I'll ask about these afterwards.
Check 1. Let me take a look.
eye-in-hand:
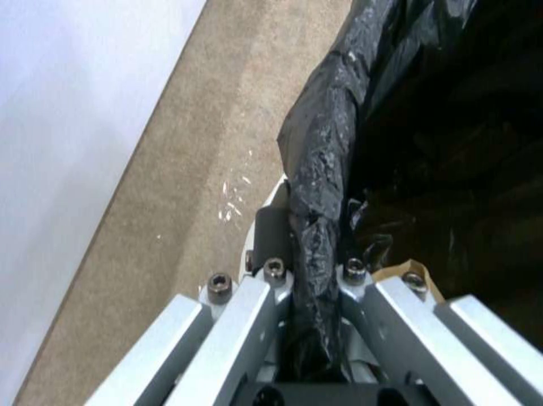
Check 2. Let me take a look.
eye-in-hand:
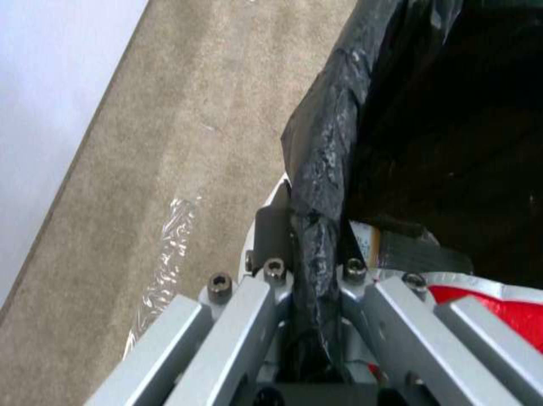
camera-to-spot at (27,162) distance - 37.7 cm
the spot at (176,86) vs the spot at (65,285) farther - The spot at (176,86)
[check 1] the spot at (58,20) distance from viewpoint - 28.7 cm
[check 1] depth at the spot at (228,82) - 61.6 cm
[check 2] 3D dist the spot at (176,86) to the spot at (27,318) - 39.7 cm
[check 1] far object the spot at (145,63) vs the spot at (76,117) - The spot at (145,63)
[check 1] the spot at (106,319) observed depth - 41.8 cm
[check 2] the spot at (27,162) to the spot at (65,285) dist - 14.5 cm
